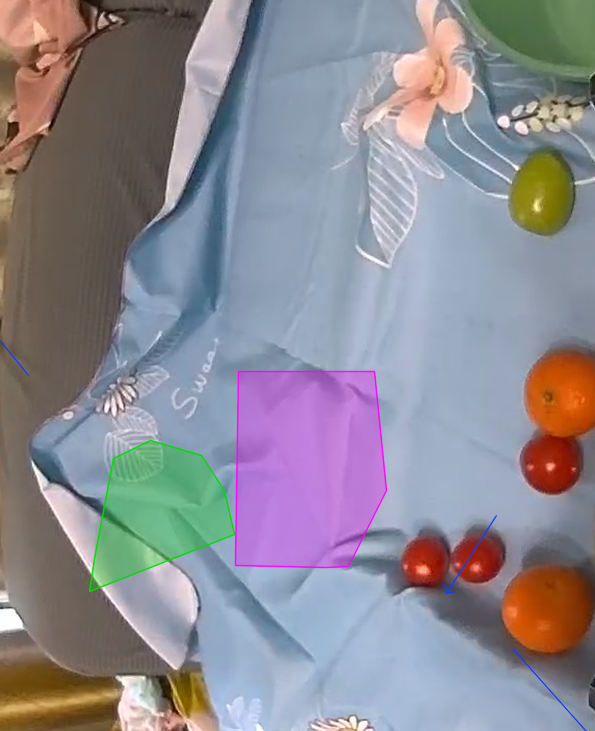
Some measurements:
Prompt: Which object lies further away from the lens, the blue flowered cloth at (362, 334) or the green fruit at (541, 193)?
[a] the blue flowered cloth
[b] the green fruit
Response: a

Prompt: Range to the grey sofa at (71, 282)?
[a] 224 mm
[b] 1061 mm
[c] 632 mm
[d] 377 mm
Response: c

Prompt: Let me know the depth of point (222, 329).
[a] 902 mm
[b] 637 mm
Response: b

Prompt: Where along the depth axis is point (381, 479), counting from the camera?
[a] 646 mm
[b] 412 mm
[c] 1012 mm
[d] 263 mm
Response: b

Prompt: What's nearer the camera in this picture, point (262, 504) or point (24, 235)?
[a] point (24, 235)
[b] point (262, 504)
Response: b

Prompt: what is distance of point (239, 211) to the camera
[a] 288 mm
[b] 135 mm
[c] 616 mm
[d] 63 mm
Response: c

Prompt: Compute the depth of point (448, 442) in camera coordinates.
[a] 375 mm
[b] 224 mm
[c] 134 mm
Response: a

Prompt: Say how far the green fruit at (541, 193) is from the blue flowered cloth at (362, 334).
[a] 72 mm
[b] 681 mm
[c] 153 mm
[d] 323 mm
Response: c

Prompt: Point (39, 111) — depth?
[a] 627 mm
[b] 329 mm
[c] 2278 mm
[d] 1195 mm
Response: a

